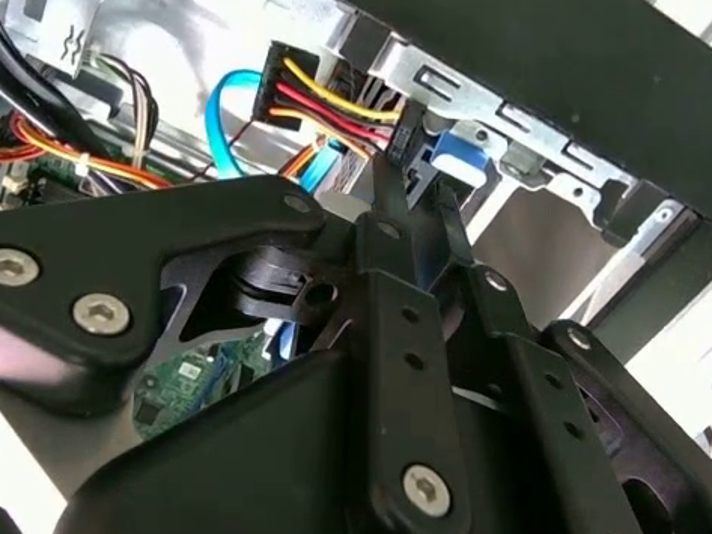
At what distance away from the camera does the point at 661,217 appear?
0.172 m

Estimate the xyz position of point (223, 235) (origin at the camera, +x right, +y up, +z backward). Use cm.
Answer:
(-2.1, 0.5, -9.5)

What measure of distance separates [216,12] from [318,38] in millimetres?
179

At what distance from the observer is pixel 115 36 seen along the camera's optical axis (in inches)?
12.00

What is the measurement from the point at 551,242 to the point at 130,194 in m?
0.198

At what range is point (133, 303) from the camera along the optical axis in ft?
0.244

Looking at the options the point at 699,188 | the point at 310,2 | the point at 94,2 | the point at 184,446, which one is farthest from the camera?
the point at 94,2

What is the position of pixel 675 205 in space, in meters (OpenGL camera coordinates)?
(0.092, 0.018, -0.170)

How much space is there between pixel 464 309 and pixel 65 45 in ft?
0.731

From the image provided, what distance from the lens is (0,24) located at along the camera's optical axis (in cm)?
18.6

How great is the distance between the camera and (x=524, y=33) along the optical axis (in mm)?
139

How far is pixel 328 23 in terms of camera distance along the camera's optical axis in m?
0.142

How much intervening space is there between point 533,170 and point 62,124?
0.592 feet

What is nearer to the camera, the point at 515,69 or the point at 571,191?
the point at 515,69

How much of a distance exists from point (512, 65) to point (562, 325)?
0.213 feet

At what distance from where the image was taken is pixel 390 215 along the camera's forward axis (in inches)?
5.13

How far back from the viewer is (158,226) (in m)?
0.089

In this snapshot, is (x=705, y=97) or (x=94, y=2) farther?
(x=94, y=2)

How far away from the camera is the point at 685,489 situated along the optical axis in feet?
0.305

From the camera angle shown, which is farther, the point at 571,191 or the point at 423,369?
the point at 571,191

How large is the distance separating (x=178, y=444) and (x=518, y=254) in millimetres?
237

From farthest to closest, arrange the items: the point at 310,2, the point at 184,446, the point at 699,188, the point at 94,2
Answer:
the point at 94,2
the point at 699,188
the point at 310,2
the point at 184,446

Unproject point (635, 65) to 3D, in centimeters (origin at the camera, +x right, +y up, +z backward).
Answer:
(6.9, 4.9, -14.2)
